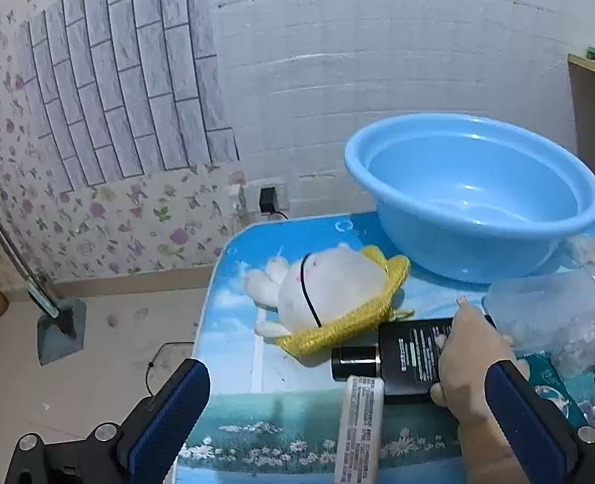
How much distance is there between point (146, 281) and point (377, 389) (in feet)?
3.695

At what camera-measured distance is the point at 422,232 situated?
0.784ft

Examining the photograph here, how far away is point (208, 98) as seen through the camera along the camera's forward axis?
2.367 ft

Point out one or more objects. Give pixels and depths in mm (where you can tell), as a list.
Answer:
- white printed packet (358, 438): 139 mm
- black bottle (409, 353): 197 mm
- clear plastic box (542, 310)
- yellow knitted hat (346, 327): 190 mm
- dustpan (59, 332)
- empty light-blue basin (451, 257): 237 mm

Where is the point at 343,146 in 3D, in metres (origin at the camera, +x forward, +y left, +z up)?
(0.790, -0.110, 0.239)

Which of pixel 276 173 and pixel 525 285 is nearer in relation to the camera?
pixel 525 285

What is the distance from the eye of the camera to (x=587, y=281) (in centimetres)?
20.2

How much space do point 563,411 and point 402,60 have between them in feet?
2.399

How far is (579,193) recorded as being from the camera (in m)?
0.228

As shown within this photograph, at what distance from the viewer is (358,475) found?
12.4 cm

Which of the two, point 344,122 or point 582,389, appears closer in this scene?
point 582,389

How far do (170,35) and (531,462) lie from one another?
0.863 metres

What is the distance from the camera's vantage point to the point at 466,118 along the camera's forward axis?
13.76 inches

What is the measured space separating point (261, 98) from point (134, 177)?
0.434m

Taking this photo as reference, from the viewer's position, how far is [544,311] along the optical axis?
7.51 inches

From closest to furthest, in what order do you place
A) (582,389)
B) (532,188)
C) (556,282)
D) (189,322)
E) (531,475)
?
(531,475), (582,389), (556,282), (532,188), (189,322)

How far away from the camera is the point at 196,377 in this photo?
0.324ft

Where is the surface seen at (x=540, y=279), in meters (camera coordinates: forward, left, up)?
(0.214, -0.198, -0.028)
